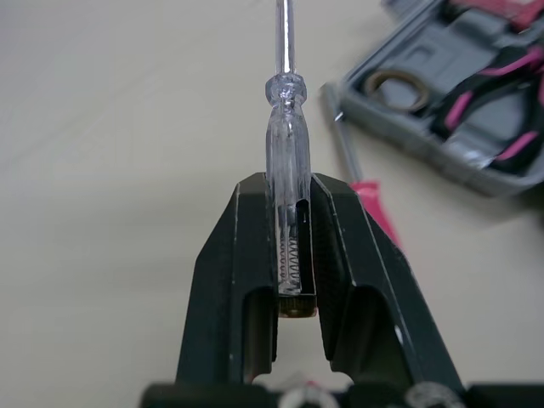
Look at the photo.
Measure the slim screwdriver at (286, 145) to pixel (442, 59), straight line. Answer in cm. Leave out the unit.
21.4
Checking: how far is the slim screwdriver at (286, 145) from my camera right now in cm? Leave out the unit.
9.5
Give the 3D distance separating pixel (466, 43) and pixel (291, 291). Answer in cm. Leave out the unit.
27.2
